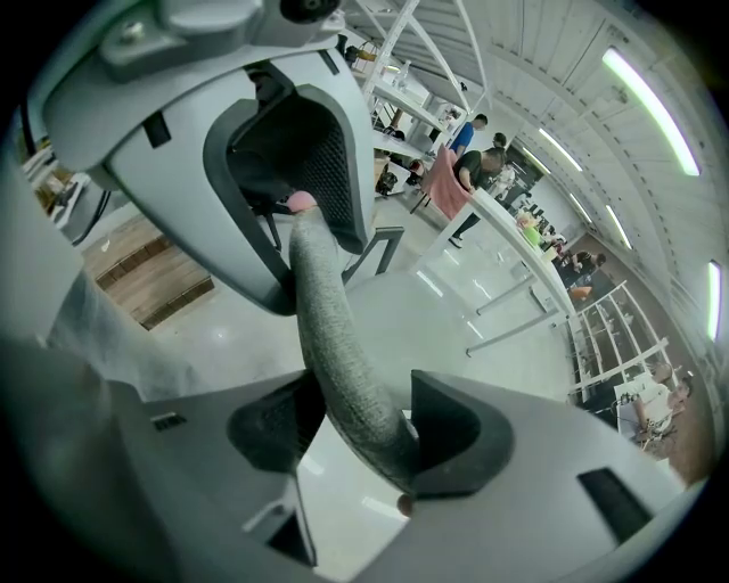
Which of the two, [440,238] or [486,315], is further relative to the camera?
[486,315]

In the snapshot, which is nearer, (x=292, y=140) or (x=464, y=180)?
(x=292, y=140)

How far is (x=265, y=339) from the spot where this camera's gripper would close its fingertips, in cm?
81.7

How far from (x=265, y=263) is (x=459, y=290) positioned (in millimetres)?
1731

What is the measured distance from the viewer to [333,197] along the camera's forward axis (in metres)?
0.111

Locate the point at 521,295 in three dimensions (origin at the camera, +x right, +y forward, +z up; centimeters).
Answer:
(250.7, 219.5, -15.1)

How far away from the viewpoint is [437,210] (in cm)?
251.2

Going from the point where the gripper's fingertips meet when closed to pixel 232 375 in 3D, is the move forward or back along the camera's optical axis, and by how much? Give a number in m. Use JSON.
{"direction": "forward", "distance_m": 0.491}

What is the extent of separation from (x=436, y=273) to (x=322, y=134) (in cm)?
159.4

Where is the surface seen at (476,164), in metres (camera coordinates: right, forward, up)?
(1.128, 1.336, 1.235)

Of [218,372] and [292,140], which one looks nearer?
[292,140]

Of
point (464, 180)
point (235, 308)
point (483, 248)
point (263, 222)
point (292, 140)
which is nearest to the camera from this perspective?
point (292, 140)

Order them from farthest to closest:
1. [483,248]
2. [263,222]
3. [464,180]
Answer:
1. [483,248]
2. [464,180]
3. [263,222]

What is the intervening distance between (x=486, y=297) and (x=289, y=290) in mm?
2116

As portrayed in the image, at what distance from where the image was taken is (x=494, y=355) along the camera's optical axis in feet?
4.118

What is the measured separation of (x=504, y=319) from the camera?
63.12 inches

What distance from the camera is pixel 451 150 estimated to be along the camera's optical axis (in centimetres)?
152.1

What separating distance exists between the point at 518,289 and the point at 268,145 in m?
1.645

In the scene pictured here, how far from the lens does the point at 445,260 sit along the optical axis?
5.652 feet

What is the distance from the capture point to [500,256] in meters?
2.646

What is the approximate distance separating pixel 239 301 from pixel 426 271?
1409mm

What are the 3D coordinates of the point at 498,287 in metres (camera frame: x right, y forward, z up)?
(1.761, 1.938, -0.018)

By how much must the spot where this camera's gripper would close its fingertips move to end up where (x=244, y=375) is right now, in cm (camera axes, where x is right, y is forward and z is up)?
(-53.3, 51.3, -34.5)

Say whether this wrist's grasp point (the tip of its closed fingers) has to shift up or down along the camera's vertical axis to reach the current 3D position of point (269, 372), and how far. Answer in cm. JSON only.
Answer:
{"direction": "down", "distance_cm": 34.2}

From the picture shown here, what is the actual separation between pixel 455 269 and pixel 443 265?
0.173 m

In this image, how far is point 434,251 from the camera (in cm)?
94.6

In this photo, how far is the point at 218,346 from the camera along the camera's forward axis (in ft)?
2.066
